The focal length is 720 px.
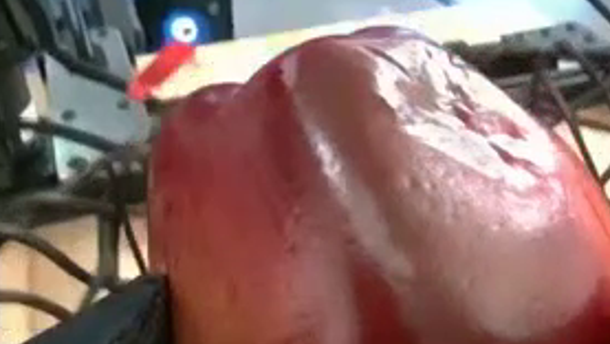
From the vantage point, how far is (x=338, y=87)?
0.315ft

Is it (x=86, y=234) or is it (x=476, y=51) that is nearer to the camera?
(x=86, y=234)

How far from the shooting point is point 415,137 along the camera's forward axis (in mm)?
93

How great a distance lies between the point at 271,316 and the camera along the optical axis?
0.291ft

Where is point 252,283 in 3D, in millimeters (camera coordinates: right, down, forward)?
(-7, 14, 91)

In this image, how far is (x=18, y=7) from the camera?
1.022ft

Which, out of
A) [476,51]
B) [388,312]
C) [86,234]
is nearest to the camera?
[388,312]

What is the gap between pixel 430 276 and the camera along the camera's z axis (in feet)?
0.277

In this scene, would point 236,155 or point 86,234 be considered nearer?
point 236,155

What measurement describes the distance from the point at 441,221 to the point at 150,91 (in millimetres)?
313

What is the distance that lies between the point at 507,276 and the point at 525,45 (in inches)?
15.59

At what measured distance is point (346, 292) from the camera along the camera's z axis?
0.280 ft

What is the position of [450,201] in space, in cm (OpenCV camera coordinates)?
(1.8, 0.4, 8.9)

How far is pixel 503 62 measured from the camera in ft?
1.474

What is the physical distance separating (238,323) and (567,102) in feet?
1.212

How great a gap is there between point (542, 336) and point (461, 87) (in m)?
0.038

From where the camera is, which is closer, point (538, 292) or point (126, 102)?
point (538, 292)

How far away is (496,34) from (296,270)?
17.69 inches

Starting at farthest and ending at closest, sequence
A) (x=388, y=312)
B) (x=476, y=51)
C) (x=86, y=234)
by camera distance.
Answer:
(x=476, y=51) → (x=86, y=234) → (x=388, y=312)

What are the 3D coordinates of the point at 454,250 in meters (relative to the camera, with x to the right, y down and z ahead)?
(0.018, 0.009, 0.086)

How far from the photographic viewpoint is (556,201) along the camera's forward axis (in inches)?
3.75

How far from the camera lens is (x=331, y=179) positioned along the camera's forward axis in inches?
3.55
